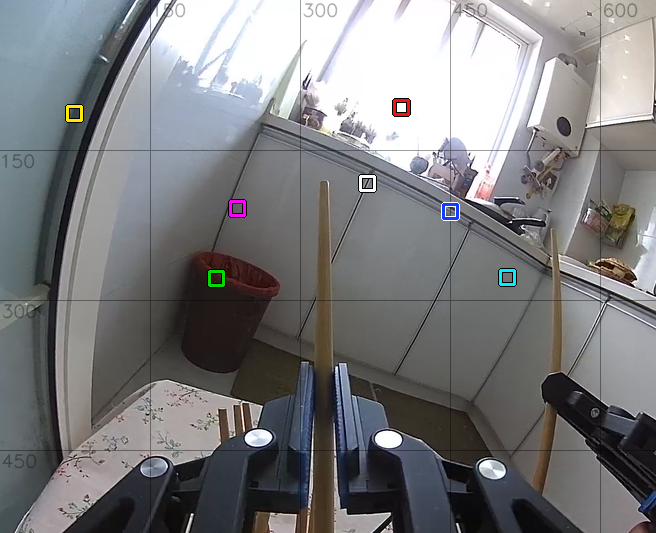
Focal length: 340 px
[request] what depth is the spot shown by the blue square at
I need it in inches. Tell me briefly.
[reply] The spot shown by the blue square sits about 43.9 inches away.
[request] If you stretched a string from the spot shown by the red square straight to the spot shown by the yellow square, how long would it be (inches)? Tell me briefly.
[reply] Just about 70.2 inches.
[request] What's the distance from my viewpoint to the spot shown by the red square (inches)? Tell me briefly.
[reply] Maybe 65.7 inches.
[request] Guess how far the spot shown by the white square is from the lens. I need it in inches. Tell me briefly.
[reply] Around 42.9 inches.
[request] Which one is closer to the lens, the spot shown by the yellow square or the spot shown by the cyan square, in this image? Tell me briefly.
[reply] The nearer one is the spot shown by the yellow square.
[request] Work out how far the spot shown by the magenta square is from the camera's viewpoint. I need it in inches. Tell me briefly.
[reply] 43.3 inches, roughly.
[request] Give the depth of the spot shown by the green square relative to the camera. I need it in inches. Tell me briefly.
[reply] About 33.3 inches from the camera.
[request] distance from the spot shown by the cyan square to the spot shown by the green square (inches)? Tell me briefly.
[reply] It comes to 40.6 inches.
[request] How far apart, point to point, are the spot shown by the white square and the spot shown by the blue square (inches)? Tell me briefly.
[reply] 12.2 inches
